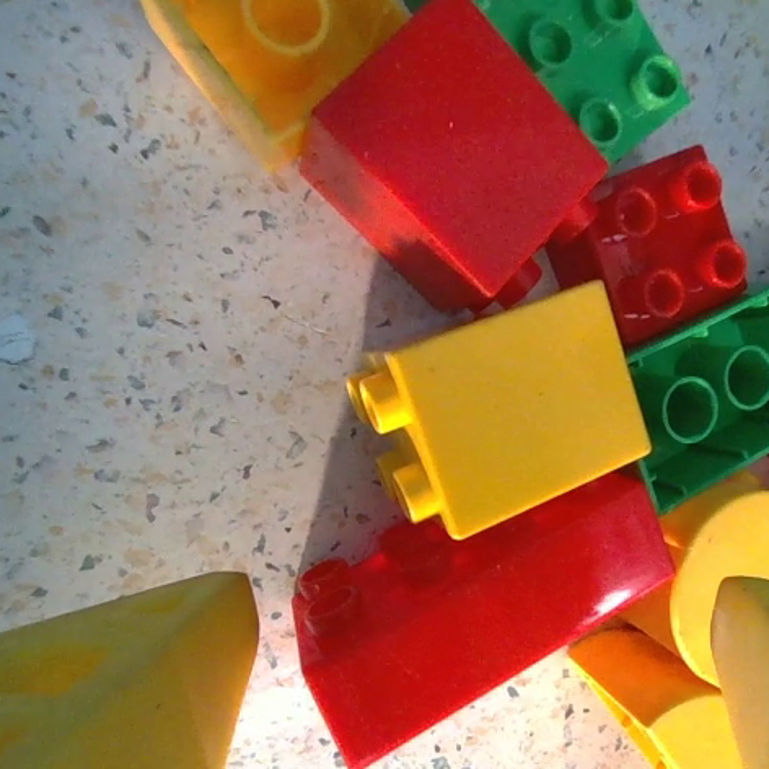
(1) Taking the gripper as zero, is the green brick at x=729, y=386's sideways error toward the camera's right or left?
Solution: right
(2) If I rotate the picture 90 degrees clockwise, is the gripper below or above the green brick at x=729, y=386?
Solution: above
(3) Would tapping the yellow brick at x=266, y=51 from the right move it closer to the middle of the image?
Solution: no
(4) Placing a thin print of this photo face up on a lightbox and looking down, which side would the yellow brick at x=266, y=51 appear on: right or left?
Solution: left
